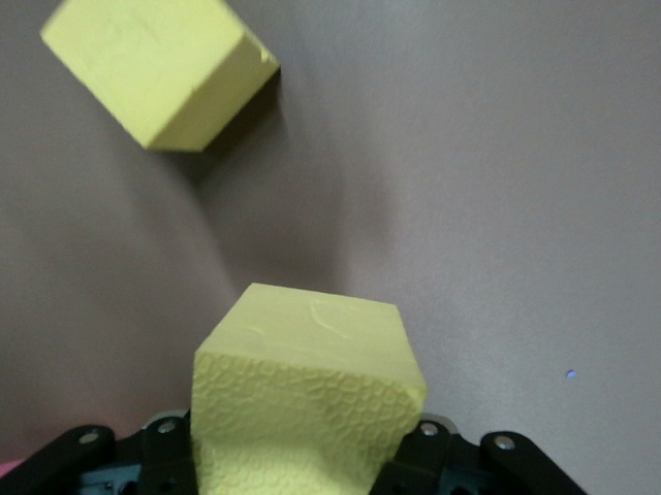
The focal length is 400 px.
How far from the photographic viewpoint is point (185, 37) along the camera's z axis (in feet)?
0.505

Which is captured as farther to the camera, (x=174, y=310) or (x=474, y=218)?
(x=174, y=310)

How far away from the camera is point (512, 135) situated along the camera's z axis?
0.679ft

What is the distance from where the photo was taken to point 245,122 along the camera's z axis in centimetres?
21.7

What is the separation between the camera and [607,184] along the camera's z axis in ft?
0.682

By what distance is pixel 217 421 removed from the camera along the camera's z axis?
0.104 meters

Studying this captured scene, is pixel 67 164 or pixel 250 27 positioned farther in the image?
pixel 67 164

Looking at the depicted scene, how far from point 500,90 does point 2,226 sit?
0.299 metres

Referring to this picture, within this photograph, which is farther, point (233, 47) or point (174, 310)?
point (174, 310)

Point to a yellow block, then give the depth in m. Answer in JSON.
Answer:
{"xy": [305, 387], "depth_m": 0.101}

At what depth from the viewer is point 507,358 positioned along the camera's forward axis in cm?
23.4

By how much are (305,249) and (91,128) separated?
0.458 ft

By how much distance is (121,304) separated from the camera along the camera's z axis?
24.8 centimetres

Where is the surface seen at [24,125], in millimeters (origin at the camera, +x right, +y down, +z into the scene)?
(-178, -73, 228)

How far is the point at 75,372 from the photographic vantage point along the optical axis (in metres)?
0.262

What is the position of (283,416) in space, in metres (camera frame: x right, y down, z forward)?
(-0.013, 0.042, 0.103)

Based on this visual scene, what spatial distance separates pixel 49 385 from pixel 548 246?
326 millimetres
